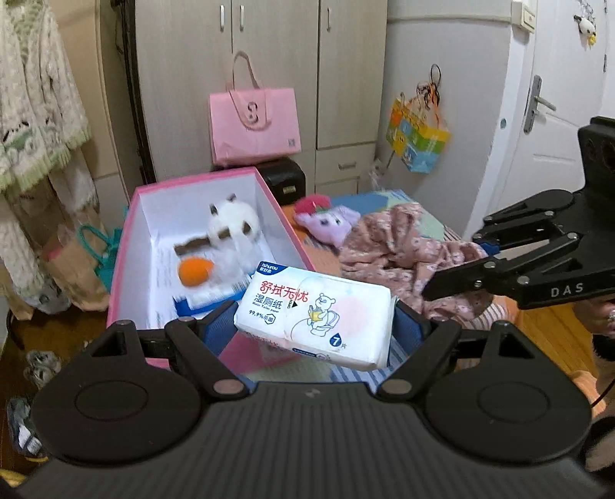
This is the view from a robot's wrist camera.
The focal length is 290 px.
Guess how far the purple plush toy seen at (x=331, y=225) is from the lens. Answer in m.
0.454
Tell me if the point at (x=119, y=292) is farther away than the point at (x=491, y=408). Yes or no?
yes
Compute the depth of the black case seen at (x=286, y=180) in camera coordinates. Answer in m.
0.995
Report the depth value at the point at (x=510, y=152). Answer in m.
0.782
